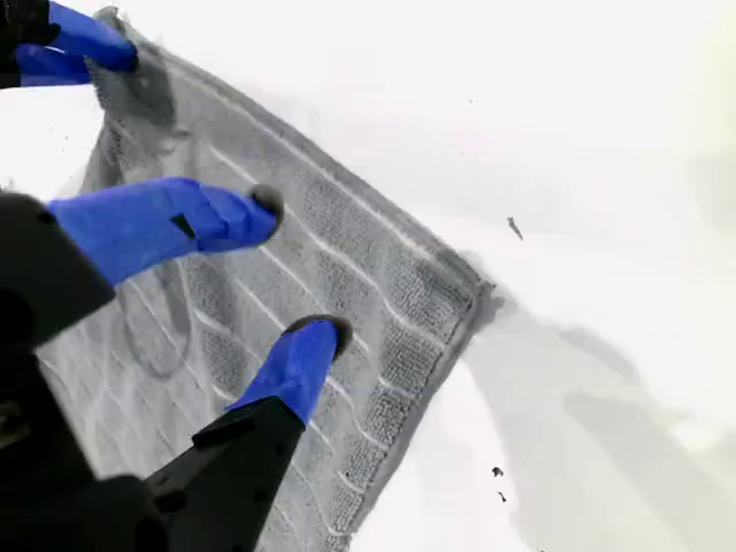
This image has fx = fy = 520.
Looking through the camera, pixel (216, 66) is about 0.288 m away.
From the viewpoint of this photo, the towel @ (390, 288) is 0.210 m away.
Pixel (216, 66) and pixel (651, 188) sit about 0.232 m from each other.
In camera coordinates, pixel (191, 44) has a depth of 0.303 m.
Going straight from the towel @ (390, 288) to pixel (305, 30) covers 0.130 m.
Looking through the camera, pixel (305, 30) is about 0.243 m away.
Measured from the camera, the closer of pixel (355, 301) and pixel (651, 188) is pixel (651, 188).
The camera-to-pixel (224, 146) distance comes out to 0.272 m.
